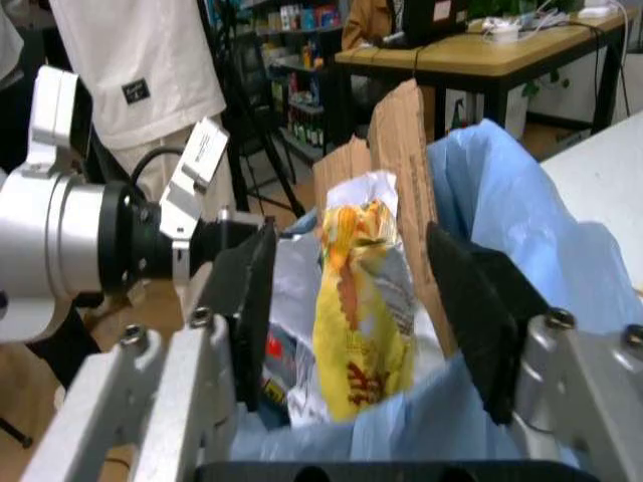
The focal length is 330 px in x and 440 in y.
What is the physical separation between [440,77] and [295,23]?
75.95 inches

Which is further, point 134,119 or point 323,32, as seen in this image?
point 323,32

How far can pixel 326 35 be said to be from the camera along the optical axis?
2.314m

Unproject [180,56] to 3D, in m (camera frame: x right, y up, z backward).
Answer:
(-0.292, 0.303, -0.697)

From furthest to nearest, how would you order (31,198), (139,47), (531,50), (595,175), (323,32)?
(323,32), (531,50), (139,47), (595,175), (31,198)

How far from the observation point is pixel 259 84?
9.856 feet

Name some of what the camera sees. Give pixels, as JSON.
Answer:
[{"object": "yellow wrapper", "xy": [363, 302]}]

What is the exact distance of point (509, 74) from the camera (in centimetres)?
97.8

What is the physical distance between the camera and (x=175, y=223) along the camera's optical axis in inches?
9.99

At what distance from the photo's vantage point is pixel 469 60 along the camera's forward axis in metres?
1.046

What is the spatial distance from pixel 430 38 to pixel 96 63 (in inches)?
50.97

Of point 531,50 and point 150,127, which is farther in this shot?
point 531,50

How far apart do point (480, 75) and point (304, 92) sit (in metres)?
2.030

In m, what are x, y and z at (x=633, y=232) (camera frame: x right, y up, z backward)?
(0.295, 0.008, -0.297)

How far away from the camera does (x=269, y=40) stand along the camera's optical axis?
3326mm

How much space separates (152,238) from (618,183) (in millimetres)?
480

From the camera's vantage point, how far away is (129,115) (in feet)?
2.280

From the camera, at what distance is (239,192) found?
994mm
